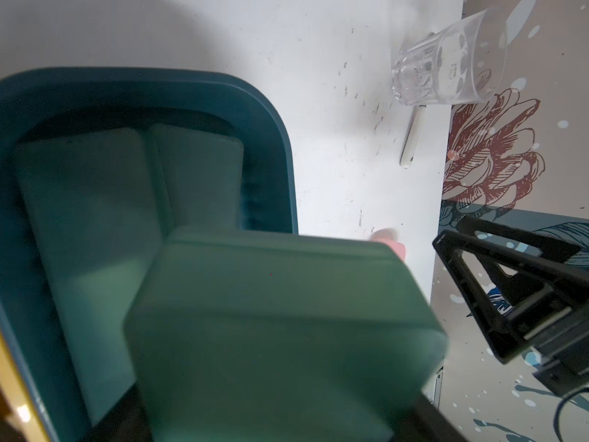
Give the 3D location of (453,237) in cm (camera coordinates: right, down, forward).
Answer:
(11.7, 1.1, 19.8)

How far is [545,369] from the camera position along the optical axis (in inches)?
5.64

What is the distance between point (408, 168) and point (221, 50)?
1.007 ft

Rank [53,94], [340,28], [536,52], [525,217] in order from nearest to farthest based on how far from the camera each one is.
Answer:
[53,94], [340,28], [536,52], [525,217]

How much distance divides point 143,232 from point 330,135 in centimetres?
21.4

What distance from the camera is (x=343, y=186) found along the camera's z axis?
30.8cm

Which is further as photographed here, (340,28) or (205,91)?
(340,28)

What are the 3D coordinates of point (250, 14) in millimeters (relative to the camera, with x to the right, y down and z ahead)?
(-37, -160, 199)

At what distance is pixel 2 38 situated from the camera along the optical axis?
0.385ft

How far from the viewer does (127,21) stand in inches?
5.90

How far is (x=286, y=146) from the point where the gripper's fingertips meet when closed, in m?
0.117

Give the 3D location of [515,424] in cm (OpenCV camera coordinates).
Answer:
(43.5, 37.8, 54.6)

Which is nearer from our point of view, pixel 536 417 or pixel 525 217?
pixel 525 217

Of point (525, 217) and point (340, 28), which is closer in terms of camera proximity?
point (340, 28)

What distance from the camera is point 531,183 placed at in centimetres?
44.8

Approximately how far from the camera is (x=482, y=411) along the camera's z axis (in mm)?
589

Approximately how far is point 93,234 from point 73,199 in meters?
0.019

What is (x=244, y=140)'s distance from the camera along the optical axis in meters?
0.171

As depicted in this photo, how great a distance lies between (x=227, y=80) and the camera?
13.1 cm

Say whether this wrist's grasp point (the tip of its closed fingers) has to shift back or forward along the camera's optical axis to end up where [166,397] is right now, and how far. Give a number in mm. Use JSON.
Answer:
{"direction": "back", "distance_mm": 43}

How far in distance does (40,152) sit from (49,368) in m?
0.103

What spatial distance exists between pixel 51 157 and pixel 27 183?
0.015 meters

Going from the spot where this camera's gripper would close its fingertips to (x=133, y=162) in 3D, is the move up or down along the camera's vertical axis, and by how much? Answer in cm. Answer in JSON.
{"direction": "up", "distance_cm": 7.7}

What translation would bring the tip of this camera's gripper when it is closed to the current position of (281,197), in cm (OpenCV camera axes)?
(-0.1, -6.5, 8.3)

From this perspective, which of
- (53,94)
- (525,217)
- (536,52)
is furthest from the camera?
(525,217)

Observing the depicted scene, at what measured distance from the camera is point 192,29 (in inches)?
6.87

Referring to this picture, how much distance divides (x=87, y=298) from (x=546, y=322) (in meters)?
0.246
